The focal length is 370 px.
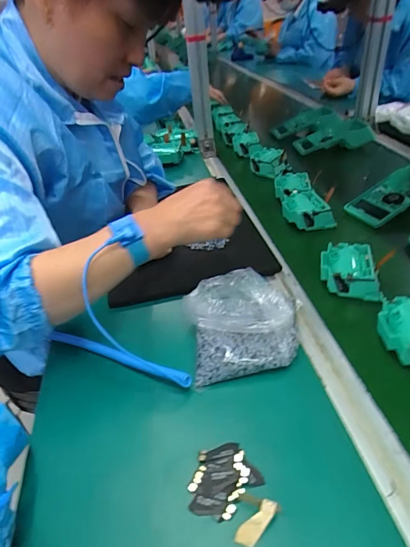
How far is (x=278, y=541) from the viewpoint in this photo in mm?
278

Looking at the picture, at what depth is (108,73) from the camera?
483mm

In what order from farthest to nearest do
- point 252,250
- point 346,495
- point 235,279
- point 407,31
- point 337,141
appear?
point 407,31 > point 337,141 > point 252,250 > point 235,279 > point 346,495

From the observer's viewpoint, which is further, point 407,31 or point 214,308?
point 407,31

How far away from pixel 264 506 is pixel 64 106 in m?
0.51

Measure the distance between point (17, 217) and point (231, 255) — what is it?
32.6 cm

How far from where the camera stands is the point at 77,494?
1.058 ft

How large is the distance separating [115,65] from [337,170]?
77.4cm

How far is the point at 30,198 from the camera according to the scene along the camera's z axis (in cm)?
39.5

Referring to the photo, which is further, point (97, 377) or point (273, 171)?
point (273, 171)

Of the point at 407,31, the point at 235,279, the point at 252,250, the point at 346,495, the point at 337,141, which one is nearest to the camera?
the point at 346,495

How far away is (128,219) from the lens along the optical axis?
1.284 ft

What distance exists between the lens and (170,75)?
1.13m

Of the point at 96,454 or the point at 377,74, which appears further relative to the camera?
the point at 377,74

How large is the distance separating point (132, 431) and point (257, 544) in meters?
0.15

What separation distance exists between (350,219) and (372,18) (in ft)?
2.24

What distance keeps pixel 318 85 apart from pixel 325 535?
1700 mm

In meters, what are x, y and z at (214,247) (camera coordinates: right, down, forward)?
(0.016, -0.042, 0.596)

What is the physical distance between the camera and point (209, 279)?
1.587ft

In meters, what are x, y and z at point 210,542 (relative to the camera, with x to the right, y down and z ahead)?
(0.004, 0.206, 0.282)

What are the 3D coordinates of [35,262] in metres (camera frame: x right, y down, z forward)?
(-0.166, -0.011, 0.361)

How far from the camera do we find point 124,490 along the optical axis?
31.7 centimetres

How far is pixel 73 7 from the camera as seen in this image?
0.41 metres
